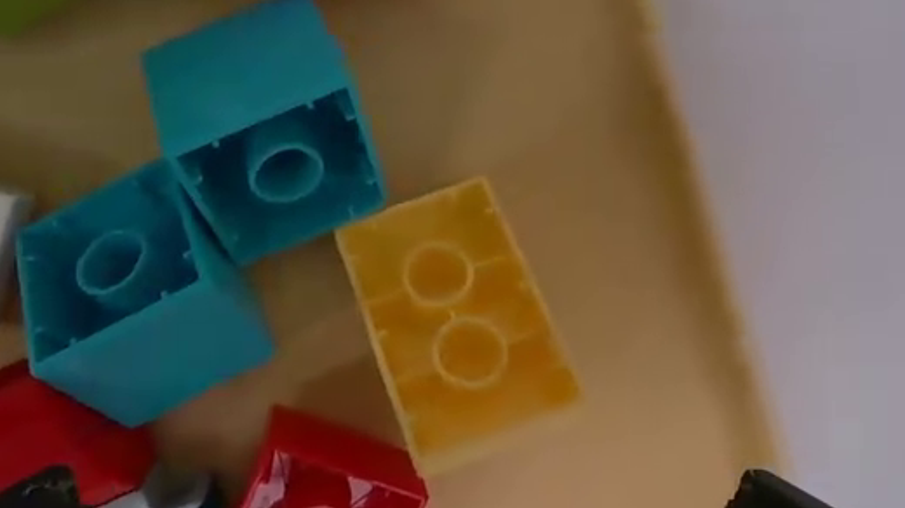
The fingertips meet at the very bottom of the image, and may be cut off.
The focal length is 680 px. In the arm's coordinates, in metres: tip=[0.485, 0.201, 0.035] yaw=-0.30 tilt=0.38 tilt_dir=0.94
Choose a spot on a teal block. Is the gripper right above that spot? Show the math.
Teal block: pixel (249, 80)
Spot straight below the gripper: (372, 397)
Offset right in the image ≈ -0.021 m
Offset up in the image ≈ 0.062 m
Image right, in the arm's axes = (cos(yaw), sin(yaw)) = (cos(-0.30), sin(-0.30)) = (0.955, -0.296)
Image up, in the arm's axes = (-sin(yaw), cos(yaw)) = (0.296, 0.955)
Move = offset right × image right + offset up × image up = -0.021 × (0.955, -0.296) + 0.062 × (0.296, 0.955) = (-0.002, 0.065) m
Target = tip + move = (0.485, 0.201) + (-0.002, 0.065) = (0.483, 0.266) m
Distance to move = √((-0.002)² + 0.065²) = 0.065 m
Lined up (within 0.02 m)? 0.065 ≥ 0.02, so no
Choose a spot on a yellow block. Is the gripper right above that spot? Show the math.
Yellow block: pixel (460, 333)
Spot straight below the gripper: (372, 397)
Offset right in the image ≈ 0.014 m
Offset up in the image ≈ 0.018 m
Image right, in the arm's axes = (cos(yaw), sin(yaw)) = (cos(-0.30), sin(-0.30)) = (0.955, -0.296)
Image up, in the arm's axes = (-sin(yaw), cos(yaw)) = (0.296, 0.955)
Move = offset right × image right + offset up × image up = 0.014 × (0.955, -0.296) + 0.018 × (0.296, 0.955) = (0.019, 0.013) m
Target = tip + move = (0.485, 0.201) + (0.019, 0.013) = (0.504, 0.214) m
Distance to move = √(0.019² + 0.013²) = 0.023 m
Lined up (within 0.02 m)? 0.023 ≥ 0.02, so no
